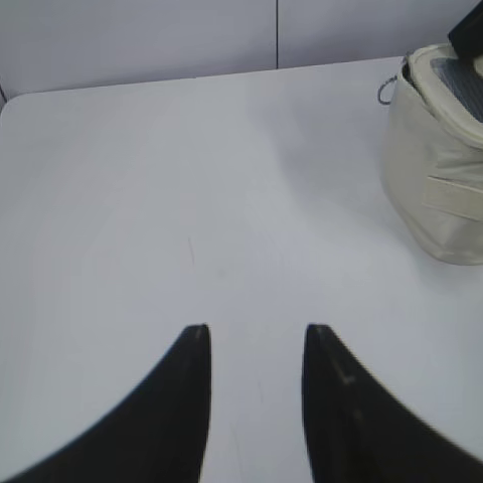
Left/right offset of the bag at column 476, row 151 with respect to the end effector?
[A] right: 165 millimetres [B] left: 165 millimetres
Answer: [A]
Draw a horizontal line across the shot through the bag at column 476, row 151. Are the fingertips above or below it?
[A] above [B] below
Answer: [B]
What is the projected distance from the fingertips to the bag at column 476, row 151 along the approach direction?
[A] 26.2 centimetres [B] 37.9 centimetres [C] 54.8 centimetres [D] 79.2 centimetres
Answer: [A]
